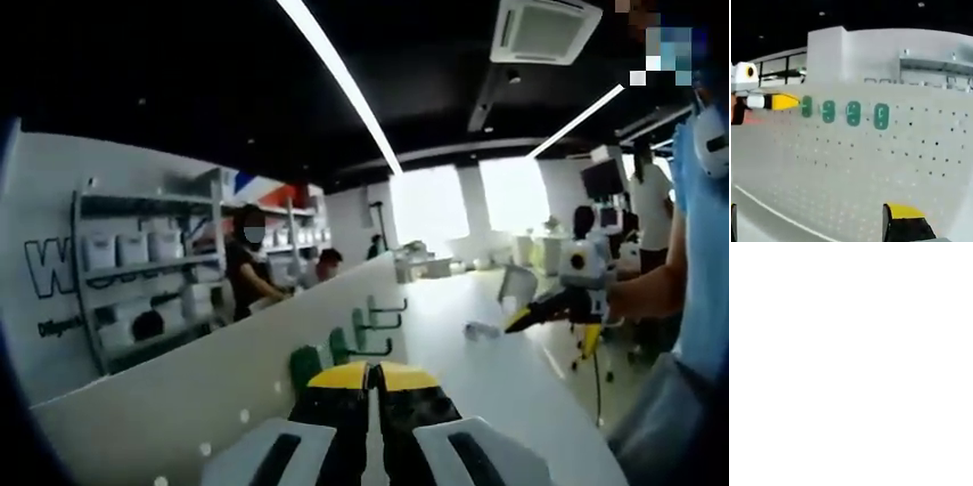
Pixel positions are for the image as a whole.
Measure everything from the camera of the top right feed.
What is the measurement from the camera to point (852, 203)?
1.027ft

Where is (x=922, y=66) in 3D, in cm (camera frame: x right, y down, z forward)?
(109.2, -79.1, 221.1)

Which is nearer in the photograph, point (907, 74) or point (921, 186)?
point (921, 186)

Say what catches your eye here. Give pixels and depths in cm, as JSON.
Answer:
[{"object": "white perforated mounting plate", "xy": [869, 169], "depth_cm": 29.9}]

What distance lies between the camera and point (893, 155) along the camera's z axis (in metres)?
0.282

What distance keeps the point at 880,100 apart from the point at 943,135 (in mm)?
128

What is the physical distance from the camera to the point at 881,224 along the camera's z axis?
0.956 ft

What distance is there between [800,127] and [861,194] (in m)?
0.194

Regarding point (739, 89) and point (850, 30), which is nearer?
point (739, 89)

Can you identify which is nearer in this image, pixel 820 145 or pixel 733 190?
pixel 820 145

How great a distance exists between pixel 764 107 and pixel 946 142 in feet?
1.095

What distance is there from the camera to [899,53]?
203.6 cm

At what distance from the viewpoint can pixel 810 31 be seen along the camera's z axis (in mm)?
2828

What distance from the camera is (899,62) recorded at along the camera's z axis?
79.94 inches

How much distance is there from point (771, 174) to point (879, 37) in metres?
2.849

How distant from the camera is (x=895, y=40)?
8.321 ft

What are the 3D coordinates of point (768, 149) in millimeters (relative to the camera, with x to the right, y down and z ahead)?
(-221, 77, 392)

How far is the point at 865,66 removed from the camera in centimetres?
275.8
